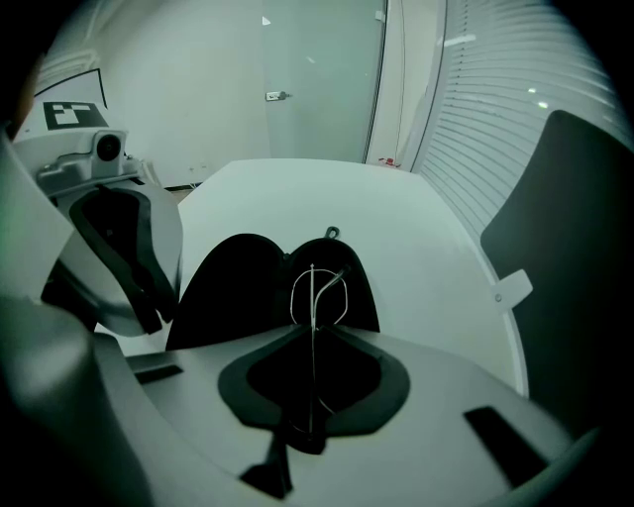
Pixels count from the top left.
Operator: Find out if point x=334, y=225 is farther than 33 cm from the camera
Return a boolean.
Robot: False
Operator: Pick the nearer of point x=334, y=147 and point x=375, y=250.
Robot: Point x=375, y=250.
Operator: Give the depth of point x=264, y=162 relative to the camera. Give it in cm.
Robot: 37 cm.
